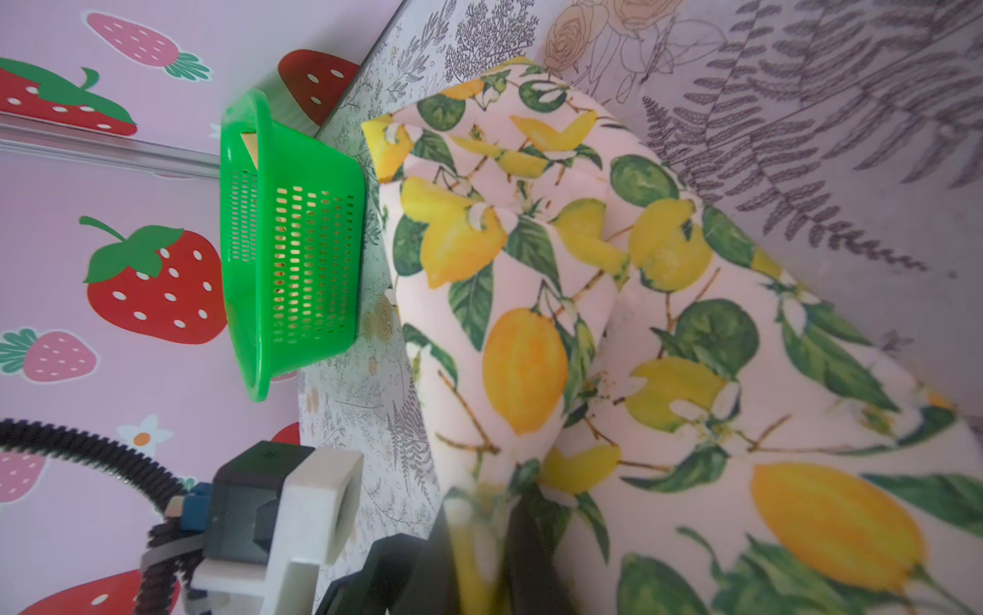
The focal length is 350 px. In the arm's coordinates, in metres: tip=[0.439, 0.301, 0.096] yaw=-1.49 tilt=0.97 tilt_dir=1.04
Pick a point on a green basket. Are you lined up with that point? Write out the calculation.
Green basket: pixel (292, 206)
Spot straight below the gripper: (551, 469)
Offset right in the image ~ -0.257 m
Offset up in the image ~ 0.131 m
Image right, in the arm's axes = (cos(yaw), sin(yaw)) = (cos(-1.49), sin(-1.49)) = (0.081, -0.997)
Image up, in the arm's axes = (-sin(yaw), cos(yaw)) = (0.997, 0.081)
Move = offset right * image right + offset up * image up = -0.257 * (0.081, -0.997) + 0.131 * (0.997, 0.081) = (0.110, 0.267) m
Target = tip + move = (0.439, 0.301) + (0.110, 0.267) = (0.549, 0.568) m
Length of the move = sqrt(0.110**2 + 0.267**2) = 0.289 m
Lined up (within 0.02 m)? 0.289 >= 0.02, so no
